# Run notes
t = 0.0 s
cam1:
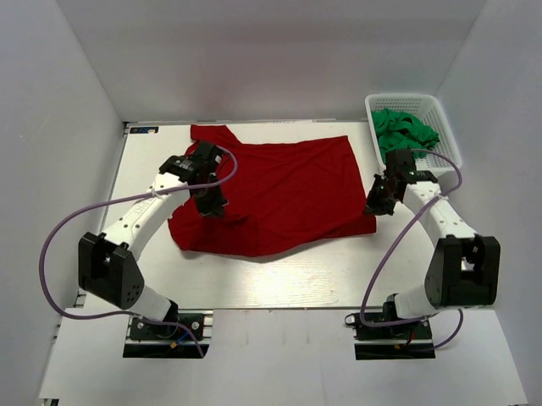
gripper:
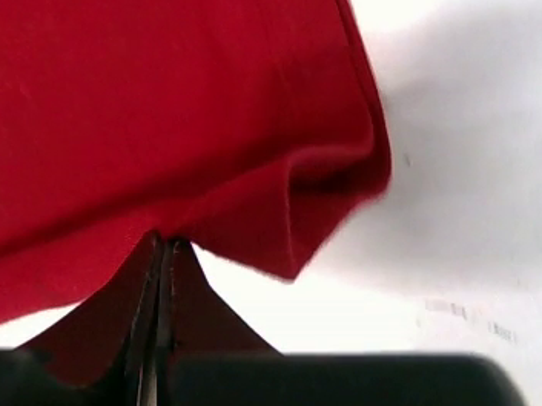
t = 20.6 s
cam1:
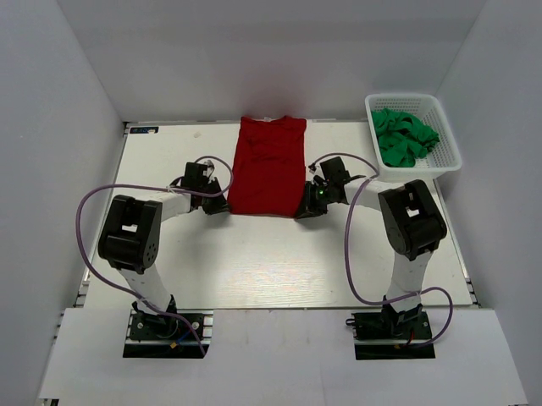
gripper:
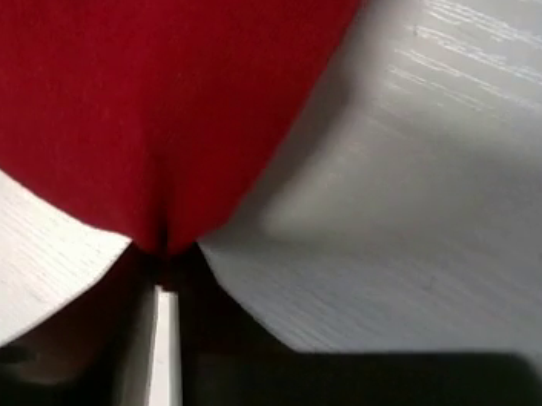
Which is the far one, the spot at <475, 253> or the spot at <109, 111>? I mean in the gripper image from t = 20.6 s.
spot at <109, 111>
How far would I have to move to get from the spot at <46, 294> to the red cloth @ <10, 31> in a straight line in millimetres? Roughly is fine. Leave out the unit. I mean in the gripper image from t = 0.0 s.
122
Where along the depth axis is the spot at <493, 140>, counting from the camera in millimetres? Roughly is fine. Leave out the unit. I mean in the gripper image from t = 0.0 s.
207
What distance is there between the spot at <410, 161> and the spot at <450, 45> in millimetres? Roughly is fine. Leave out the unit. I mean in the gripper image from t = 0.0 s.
42
